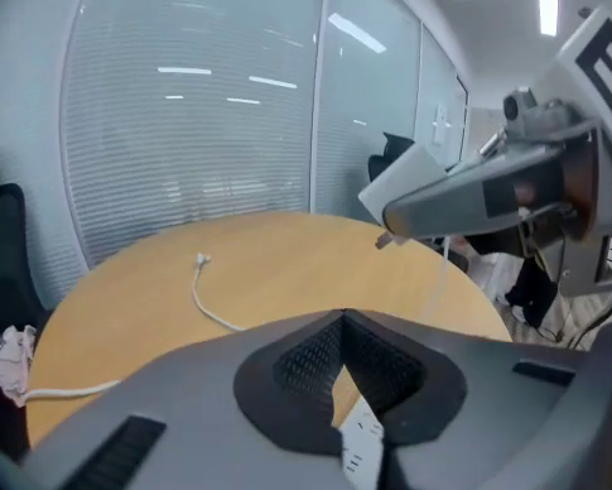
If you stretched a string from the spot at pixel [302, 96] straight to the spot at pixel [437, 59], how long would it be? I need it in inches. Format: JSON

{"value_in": 69.6}

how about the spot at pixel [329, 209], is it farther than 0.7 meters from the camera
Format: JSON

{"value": true}

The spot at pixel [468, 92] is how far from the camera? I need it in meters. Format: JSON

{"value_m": 1.703}

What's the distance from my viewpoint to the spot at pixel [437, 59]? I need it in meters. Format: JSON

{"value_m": 1.068}

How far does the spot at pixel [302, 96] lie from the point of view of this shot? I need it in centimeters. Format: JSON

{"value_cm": 73.4}

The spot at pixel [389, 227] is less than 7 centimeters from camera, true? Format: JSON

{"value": false}

